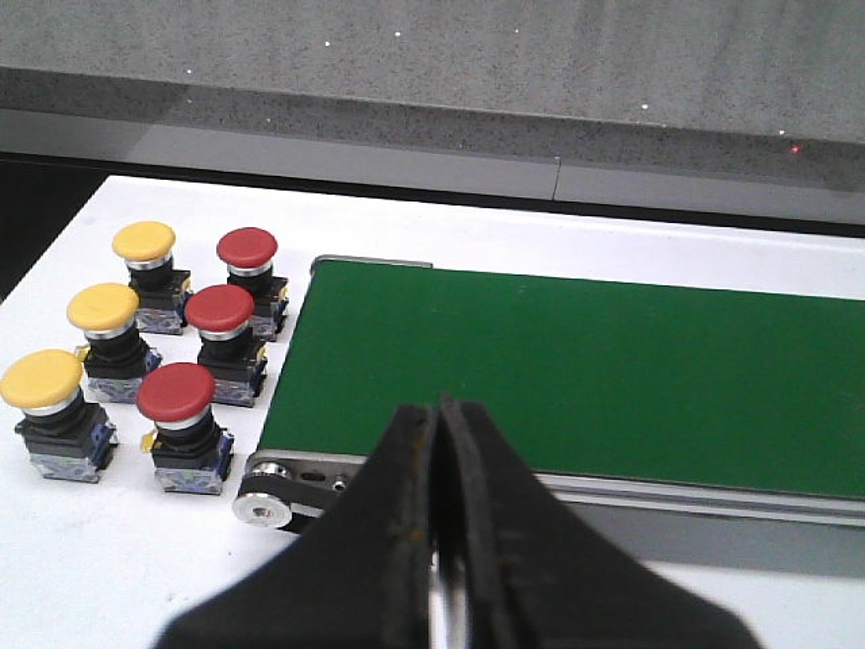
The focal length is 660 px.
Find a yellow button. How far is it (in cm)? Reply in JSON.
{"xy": [46, 375], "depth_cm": 34.2}
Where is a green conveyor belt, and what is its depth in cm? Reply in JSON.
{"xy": [641, 381], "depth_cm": 36.7}
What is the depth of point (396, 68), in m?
0.598
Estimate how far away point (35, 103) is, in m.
0.584
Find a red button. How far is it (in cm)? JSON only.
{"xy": [176, 391], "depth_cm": 34.1}
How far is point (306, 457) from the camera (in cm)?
31.8
